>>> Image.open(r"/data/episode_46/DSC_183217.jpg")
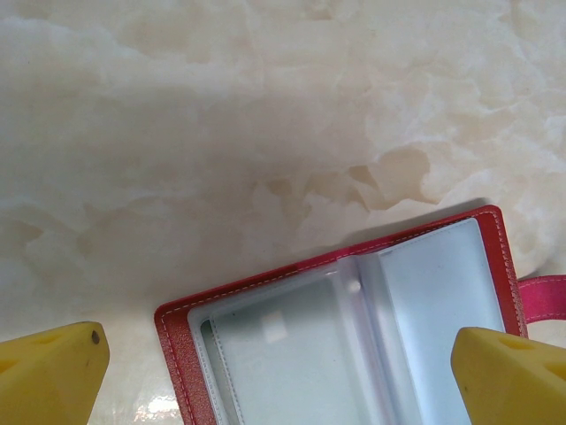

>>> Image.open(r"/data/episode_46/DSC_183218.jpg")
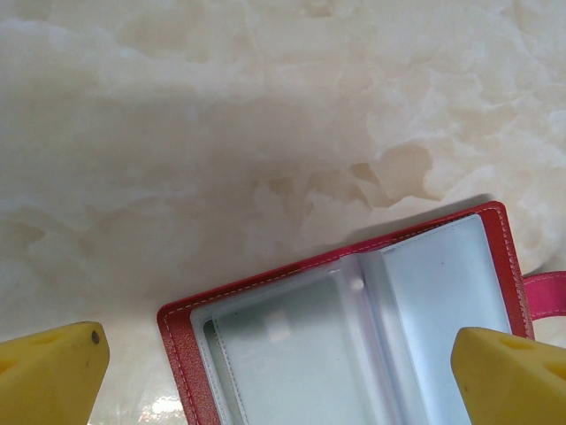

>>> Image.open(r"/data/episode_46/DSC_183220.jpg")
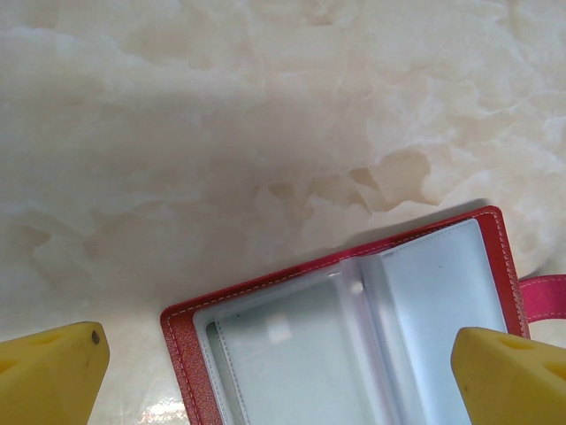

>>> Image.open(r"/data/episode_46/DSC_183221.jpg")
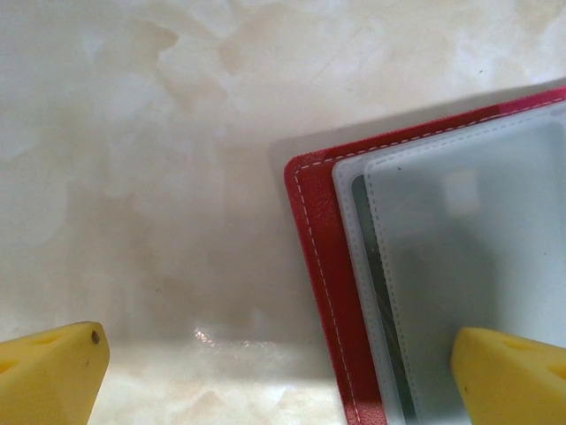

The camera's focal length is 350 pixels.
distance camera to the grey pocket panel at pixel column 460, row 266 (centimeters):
9.2
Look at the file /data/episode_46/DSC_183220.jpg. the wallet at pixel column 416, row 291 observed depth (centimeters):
15.4
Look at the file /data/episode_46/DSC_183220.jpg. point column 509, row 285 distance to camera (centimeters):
16.5
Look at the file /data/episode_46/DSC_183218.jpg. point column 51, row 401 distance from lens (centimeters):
7.3
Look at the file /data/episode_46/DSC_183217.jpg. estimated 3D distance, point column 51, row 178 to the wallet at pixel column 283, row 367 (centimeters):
11.5
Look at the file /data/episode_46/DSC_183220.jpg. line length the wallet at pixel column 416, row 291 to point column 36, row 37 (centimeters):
18.2
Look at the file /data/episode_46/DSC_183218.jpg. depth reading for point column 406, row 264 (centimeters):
15.3
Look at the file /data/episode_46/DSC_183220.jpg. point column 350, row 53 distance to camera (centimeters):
15.2
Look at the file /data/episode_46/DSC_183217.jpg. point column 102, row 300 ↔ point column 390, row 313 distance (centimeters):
11.7
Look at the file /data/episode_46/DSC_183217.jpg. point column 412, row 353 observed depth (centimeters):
15.2
